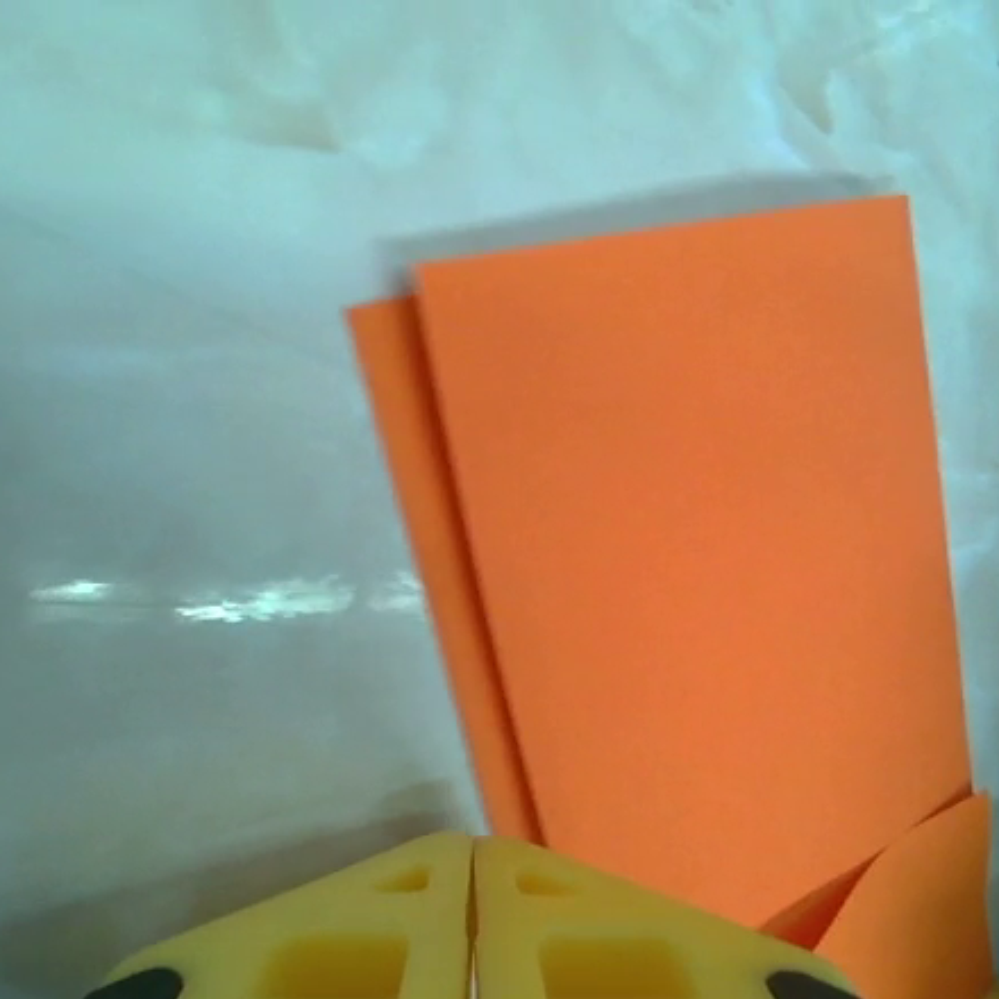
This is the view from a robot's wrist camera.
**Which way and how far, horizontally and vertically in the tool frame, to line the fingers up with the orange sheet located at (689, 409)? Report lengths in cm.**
2.7 centimetres right and 3.9 centimetres up

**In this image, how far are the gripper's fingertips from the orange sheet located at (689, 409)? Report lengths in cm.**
6.2 centimetres

